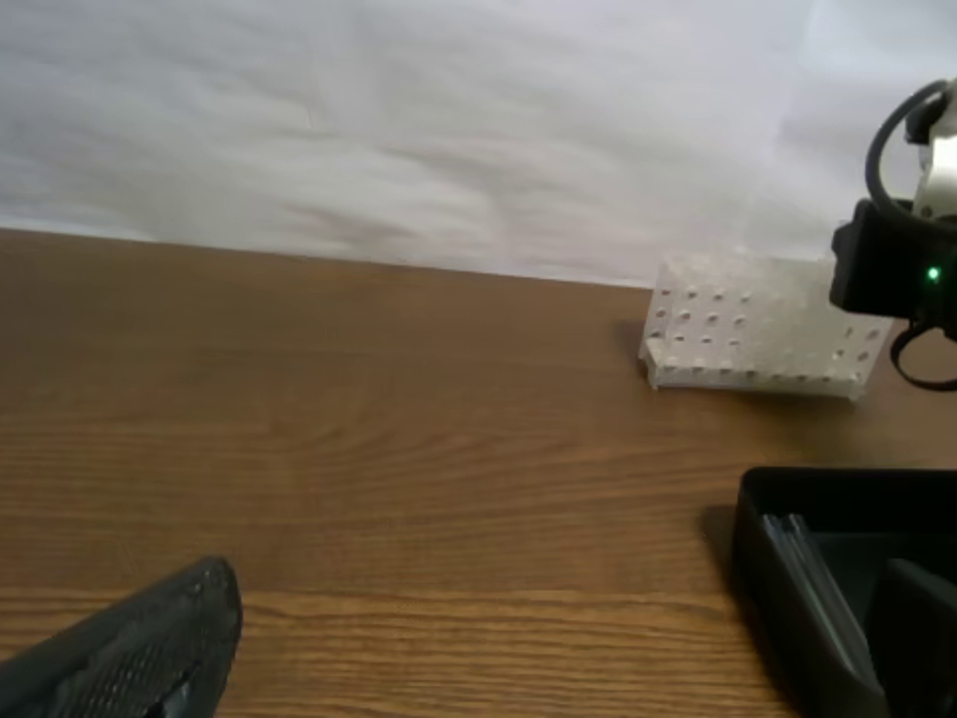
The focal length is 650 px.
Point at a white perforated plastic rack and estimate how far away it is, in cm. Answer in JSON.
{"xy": [750, 332], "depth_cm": 48.9}
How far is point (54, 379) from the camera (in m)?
0.404
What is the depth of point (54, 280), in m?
0.511
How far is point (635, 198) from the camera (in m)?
0.623
